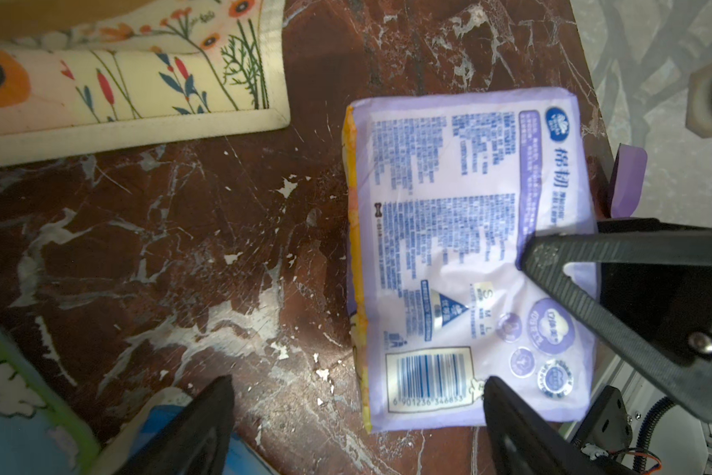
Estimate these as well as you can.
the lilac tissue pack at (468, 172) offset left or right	45 millimeters to the right
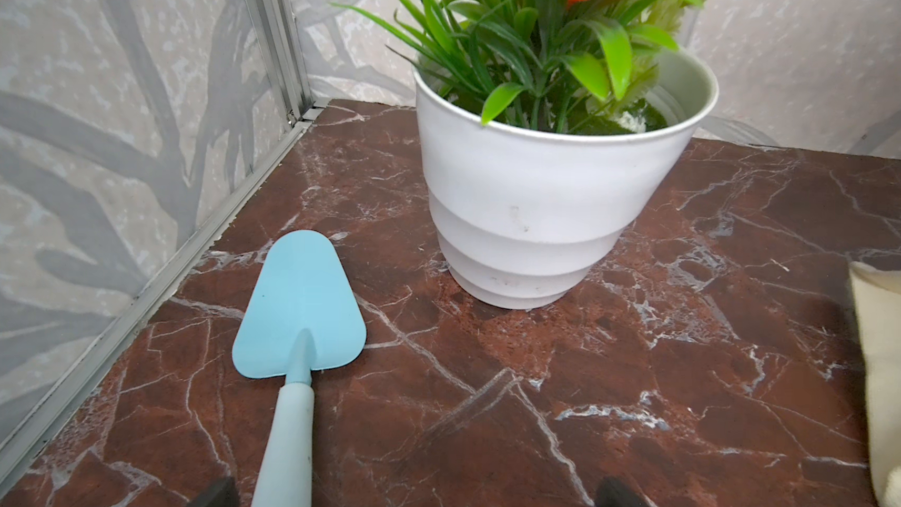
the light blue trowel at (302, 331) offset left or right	68 millimeters to the left
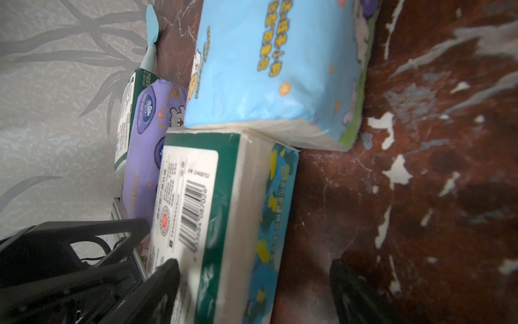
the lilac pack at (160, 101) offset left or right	83 millimeters to the left
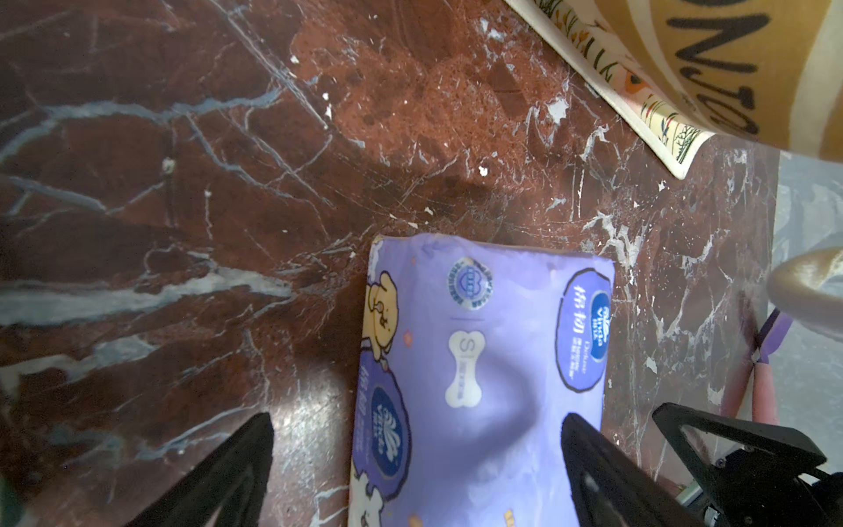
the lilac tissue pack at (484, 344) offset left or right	20 millimeters to the right
